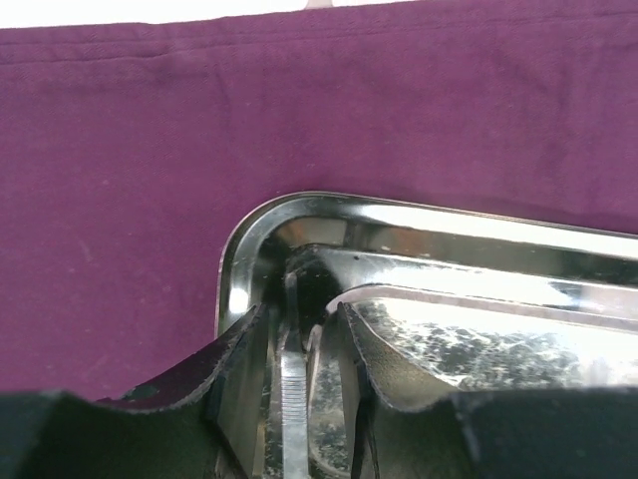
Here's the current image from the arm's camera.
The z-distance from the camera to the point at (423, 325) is 153 mm.
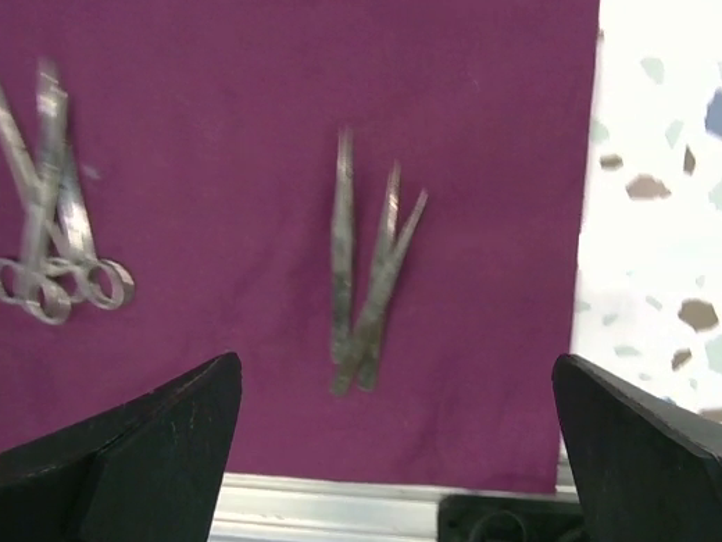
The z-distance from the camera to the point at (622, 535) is 98 mm.
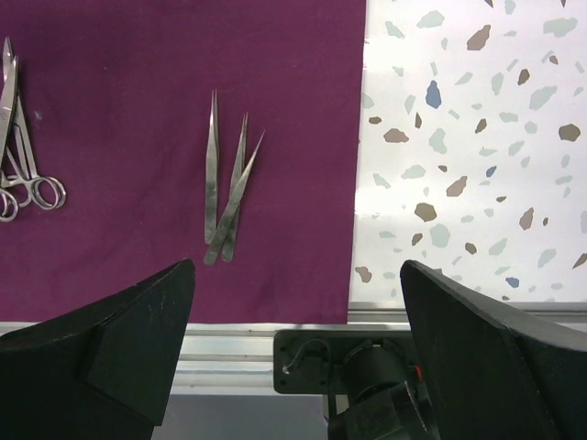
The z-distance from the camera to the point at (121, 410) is 88 mm.
